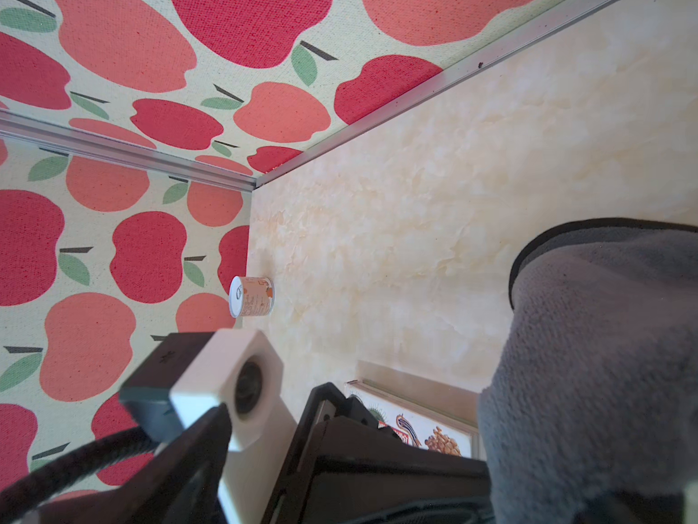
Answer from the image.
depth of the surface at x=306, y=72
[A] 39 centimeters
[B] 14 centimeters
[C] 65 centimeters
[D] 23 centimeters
A

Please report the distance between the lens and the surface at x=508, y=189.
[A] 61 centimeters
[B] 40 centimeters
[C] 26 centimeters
C

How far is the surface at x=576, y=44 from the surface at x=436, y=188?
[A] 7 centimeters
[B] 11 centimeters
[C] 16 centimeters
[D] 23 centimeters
C

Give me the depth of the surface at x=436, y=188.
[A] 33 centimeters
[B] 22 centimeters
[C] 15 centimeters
A

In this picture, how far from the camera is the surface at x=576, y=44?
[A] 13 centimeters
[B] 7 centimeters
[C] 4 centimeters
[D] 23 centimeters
D

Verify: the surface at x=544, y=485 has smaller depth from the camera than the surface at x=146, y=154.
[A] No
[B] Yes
B

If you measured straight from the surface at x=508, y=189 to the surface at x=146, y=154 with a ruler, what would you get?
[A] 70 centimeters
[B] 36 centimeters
A

